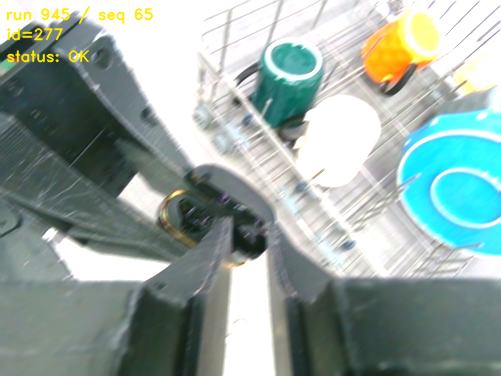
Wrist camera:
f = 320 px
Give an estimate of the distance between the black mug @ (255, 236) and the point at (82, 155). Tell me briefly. About 95mm apart.
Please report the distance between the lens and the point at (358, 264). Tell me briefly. About 456mm.
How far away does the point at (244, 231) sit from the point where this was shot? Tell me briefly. Its depth is about 154mm.
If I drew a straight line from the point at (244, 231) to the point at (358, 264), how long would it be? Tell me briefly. Just about 353mm.
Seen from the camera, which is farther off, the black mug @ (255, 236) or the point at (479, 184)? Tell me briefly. The point at (479, 184) is deeper.
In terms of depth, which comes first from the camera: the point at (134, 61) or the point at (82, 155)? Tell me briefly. It's the point at (82, 155).
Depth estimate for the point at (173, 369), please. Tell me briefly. 51mm, roughly.
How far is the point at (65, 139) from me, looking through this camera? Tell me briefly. That's 146mm.
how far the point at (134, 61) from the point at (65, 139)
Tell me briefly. Around 385mm, point to point.
